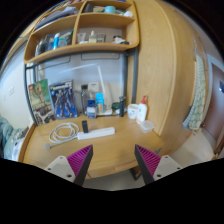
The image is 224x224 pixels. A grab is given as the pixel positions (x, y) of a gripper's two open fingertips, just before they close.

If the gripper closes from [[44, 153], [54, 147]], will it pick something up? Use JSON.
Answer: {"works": false, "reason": "misses"}

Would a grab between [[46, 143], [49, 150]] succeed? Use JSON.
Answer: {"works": true}

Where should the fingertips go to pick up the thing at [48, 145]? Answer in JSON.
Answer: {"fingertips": [[43, 149], [51, 143]]}

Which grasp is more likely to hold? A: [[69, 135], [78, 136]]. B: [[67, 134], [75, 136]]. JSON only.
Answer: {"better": "B", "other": "blocked"}

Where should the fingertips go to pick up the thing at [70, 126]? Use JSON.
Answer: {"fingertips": [[67, 135], [75, 134]]}

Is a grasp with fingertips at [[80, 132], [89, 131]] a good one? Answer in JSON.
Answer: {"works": false, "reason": "misses"}

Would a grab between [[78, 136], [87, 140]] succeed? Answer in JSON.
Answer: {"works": false, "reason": "finger_hits_object"}

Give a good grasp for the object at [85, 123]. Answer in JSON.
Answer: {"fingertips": [[81, 128], [89, 126]]}

